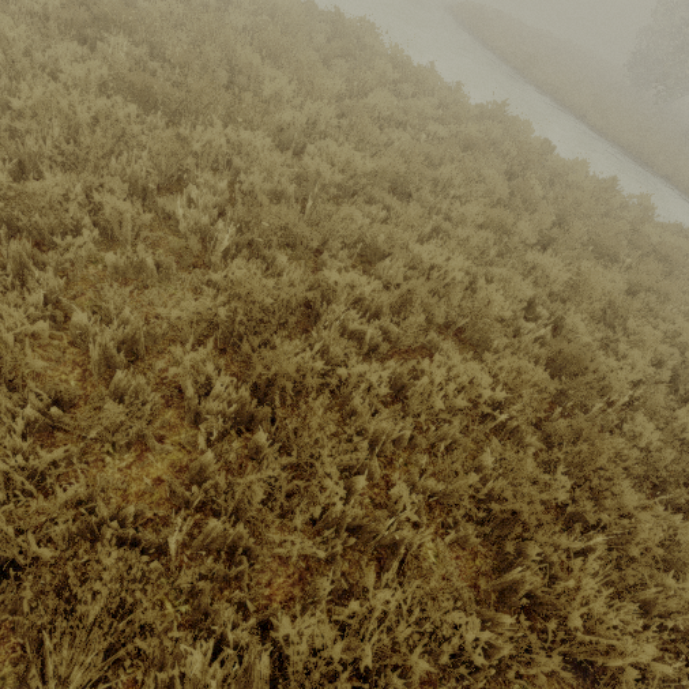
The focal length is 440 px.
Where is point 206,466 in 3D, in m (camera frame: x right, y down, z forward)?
(-0.91, 0.80, 2.87)

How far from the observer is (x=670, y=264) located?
363 inches

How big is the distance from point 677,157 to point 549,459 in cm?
2100

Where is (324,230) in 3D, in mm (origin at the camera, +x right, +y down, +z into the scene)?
(-231, -1324, 5074)

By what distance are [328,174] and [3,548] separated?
4.79 metres

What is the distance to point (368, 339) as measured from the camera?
4.23m

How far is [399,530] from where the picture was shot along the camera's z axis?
298 centimetres

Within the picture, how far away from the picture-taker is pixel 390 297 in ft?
15.0

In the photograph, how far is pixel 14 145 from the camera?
4253 mm

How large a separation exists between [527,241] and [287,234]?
14.4 ft

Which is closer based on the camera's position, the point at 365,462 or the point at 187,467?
the point at 187,467

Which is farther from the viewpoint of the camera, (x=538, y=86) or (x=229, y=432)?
(x=538, y=86)

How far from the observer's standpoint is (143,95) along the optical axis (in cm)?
531

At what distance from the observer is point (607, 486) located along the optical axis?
4231mm

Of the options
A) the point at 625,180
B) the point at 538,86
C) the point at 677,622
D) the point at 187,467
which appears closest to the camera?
the point at 187,467

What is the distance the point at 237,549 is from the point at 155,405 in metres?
1.14

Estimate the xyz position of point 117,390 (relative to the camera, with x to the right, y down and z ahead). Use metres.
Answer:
(-1.61, 0.32, 3.08)

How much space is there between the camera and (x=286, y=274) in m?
4.43

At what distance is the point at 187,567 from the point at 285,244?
353cm

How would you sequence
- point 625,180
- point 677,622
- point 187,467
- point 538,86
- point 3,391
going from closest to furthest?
point 3,391 → point 187,467 → point 677,622 → point 625,180 → point 538,86

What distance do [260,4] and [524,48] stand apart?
773 inches

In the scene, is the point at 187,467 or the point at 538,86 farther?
the point at 538,86
